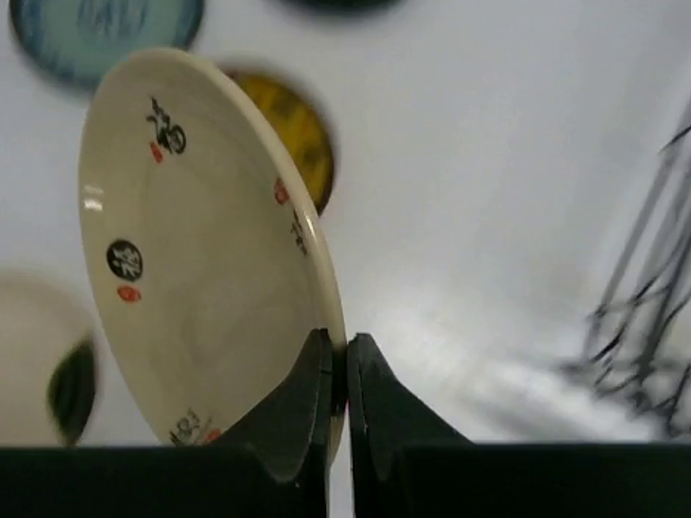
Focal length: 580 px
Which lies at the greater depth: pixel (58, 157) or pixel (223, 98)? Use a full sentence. Of pixel (58, 157) and pixel (223, 98), the more distant from the viewpoint is pixel (58, 157).
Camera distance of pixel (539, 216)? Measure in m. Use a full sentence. The distance between the camera and pixel (539, 216) comes out to 0.421 metres.
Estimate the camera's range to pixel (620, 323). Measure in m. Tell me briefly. The z-distance from the camera to pixel (620, 323) is 0.405 metres.
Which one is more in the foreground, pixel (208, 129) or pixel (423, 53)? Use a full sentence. Of pixel (423, 53) and pixel (208, 129), the one nearer the lens is pixel (208, 129).
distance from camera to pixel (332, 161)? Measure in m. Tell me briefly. Along the camera's viewing axis, pixel (332, 161) is 0.421 metres out.
